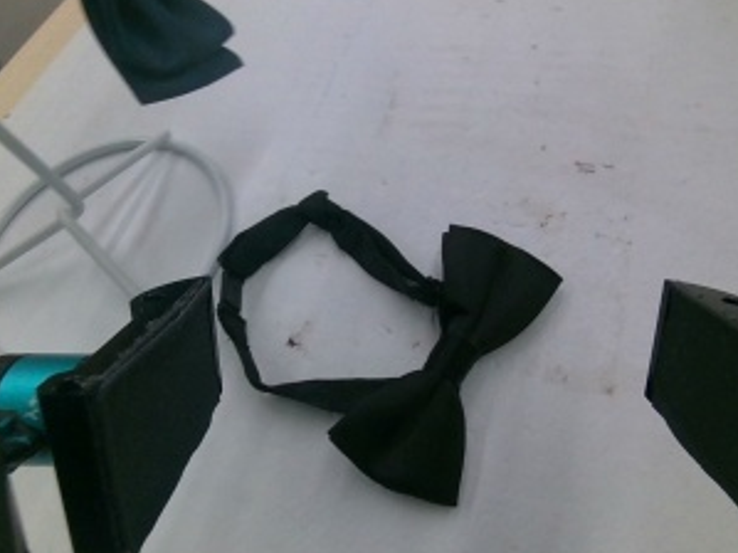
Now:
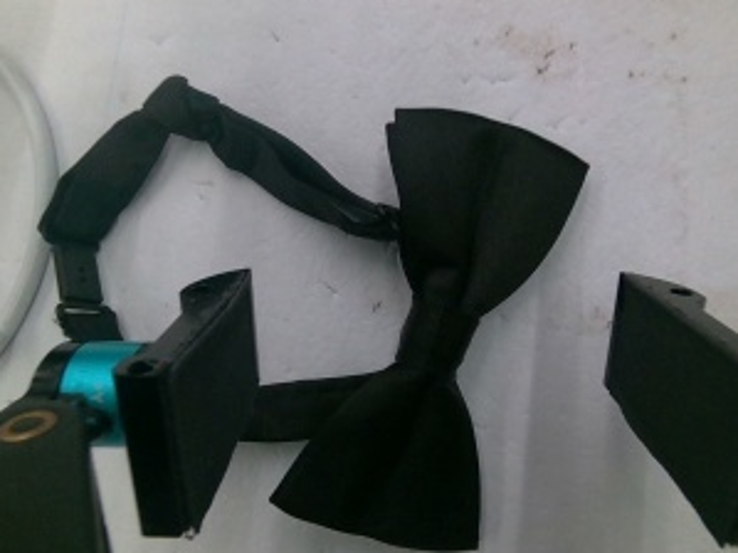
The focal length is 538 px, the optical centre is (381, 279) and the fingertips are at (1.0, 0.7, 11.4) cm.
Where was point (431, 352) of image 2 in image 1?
[447, 364]
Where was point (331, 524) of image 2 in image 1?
[359, 464]
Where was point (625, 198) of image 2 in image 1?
[585, 304]
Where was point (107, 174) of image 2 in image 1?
[264, 238]
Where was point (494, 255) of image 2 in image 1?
[497, 313]
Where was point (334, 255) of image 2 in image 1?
[395, 310]
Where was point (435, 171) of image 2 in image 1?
[467, 260]
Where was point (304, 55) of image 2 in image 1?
[399, 194]
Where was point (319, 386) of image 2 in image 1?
[366, 382]
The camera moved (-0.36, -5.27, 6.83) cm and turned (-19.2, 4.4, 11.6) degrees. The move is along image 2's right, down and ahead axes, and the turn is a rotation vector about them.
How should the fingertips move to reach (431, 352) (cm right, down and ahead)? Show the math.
In image 1: (447, 364)
Lens distortion: small
Corrected for the turn = (447, 364) rotated by (19.2, -4.4, -11.6) degrees = (403, 172)
Parallax in y = 172 − 352 = -180 px
Pixels from centre = 172 − 279 = -107 px
Depth = (focal length × move down − pixels from centre × move ahead) ÷ parallax = (538 × (-5.27) − (-107) × 6.83) ÷ (-180) = (-2835.26 − (-730.81)) ÷ (-180) = -2104.45 ÷ (-180) = 11.7 cm
Right of the camera = (x − centre x) × depth ÷ focal length = (431 − 381) × 11.7 ÷ 538 = 1.1 cm
Down from the camera = (y − centre y) × depth ÷ focal length = (352 − 279) × 11.7 ÷ 538 = 1.6 cm
Offset = (right, down, depth) − fingertips = (1.1, 1.6, 11.7) − (1.0, 0.7, 11.4) = (0.1, 0.9, 0.3) cm
Between the fingers? yes
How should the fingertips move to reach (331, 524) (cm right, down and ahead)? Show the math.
In image 1: (359, 464)
Lens distortion: small
Corrected for the turn = (359, 464) rotated by (19.2, -4.4, -11.6) degrees = (338, 283)
Parallax in y = 283 − 524 = -241 px
Pixels from centre = 283 − 279 = 4 px
Depth = (focal length × move down − pixels from centre × move ahead) ÷ parallax = (538 × (-5.27) − 4 × 6.83) ÷ (-241) = (-2835.26 − 27.32) ÷ (-241) = -2862.58 ÷ (-241) = 11.9 cm
Right of the camera = (x − centre x) × depth ÷ focal length = (331 − 381) × 11.9 ÷ 538 = -1.1 cm
Down from the camera = (y − centre y) × depth ÷ focal length = (524 − 279) × 11.9 ÷ 538 = 5.4 cm
Offset = (right, down, depth) − fingertips = (-1.1, 5.4, 11.9) − (1.0, 0.7, 11.4) = (-2.1, 4.7, 0.5) cm
Between the fingers? no
